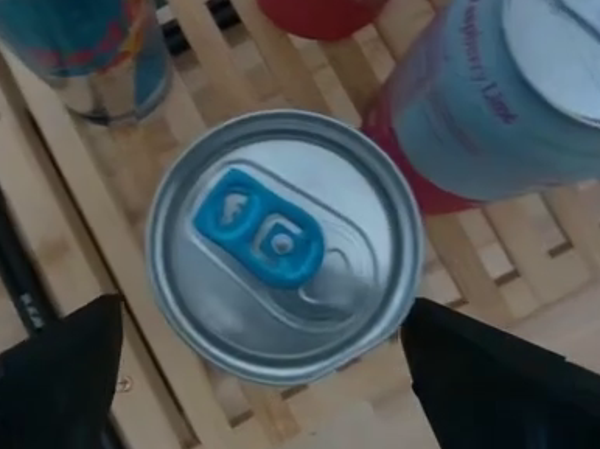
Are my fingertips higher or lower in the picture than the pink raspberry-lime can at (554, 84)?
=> lower
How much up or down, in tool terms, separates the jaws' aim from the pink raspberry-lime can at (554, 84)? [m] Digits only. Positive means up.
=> 0.049
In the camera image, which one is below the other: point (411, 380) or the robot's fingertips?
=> point (411, 380)
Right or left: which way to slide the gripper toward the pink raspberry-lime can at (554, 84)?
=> right
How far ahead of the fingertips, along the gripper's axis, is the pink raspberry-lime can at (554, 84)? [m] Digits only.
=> 0.021
